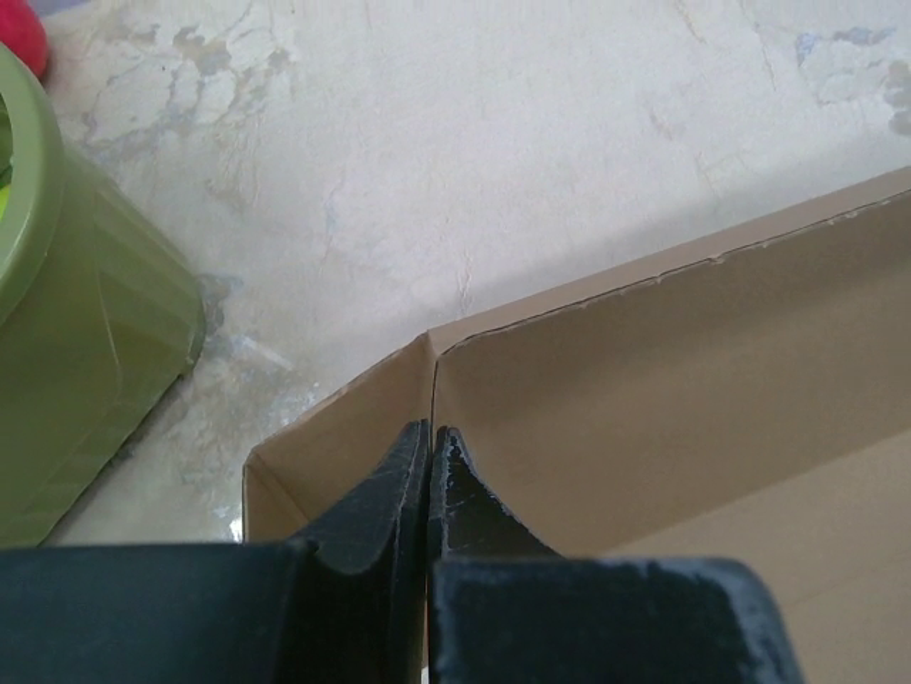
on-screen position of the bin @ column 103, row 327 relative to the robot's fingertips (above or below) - above
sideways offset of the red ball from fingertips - left 26.6 centimeters
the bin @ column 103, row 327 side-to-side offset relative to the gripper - left 13.9 centimeters
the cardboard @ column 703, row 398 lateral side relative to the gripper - right
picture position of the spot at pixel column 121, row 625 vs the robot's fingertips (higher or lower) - lower
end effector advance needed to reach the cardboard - 6.3 centimeters
